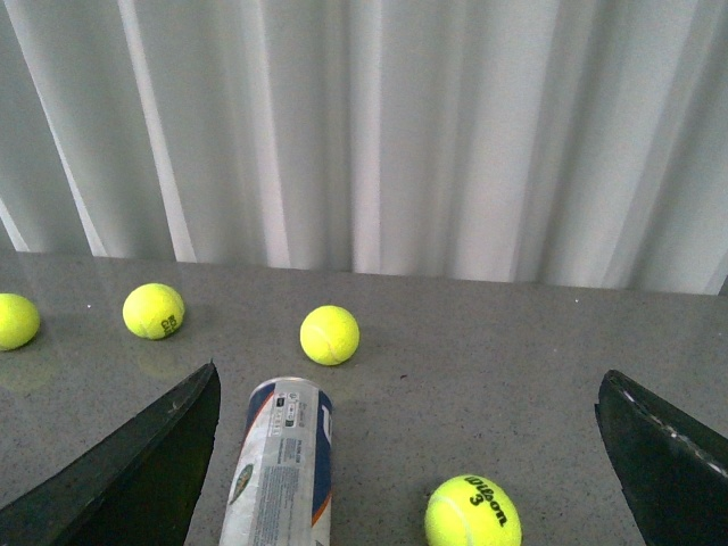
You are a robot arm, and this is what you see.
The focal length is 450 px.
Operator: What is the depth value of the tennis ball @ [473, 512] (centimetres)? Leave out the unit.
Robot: 30.6
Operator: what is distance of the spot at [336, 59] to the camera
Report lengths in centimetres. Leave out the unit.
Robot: 58.5
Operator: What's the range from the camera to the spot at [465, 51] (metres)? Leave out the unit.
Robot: 0.561
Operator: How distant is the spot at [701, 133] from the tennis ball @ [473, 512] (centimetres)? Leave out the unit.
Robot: 58.2
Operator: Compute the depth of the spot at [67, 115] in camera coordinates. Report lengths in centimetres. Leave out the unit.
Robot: 61.5
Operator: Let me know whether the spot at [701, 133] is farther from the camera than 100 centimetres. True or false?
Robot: False.
